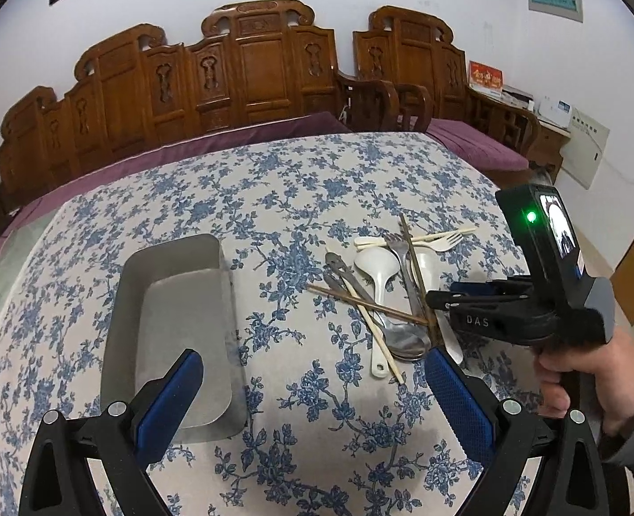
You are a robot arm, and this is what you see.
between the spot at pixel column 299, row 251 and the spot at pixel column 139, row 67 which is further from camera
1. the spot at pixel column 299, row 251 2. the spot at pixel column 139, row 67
2.
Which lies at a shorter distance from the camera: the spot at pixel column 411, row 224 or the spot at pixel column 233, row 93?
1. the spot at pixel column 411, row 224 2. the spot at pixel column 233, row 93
1.
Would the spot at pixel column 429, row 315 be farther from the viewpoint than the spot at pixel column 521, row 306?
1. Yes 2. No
1.
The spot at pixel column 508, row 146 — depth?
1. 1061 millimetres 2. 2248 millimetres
1.
